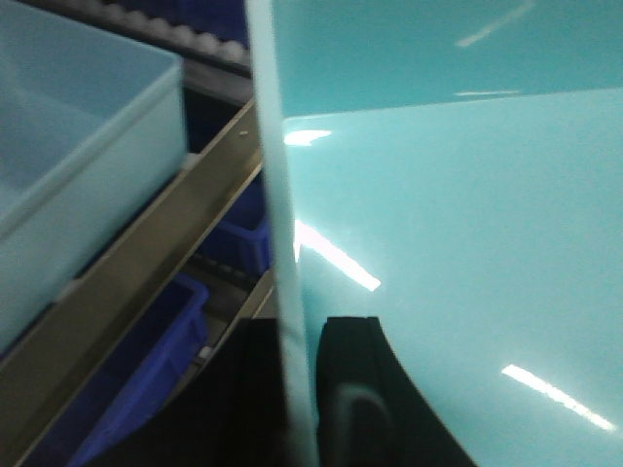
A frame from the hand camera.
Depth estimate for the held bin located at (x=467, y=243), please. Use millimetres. 191
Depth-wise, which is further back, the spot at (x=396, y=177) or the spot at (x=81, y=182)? spot at (x=81, y=182)
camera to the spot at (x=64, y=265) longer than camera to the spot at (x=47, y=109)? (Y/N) N
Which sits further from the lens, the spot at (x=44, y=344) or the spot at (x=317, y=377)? spot at (x=44, y=344)
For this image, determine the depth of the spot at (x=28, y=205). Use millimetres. 302
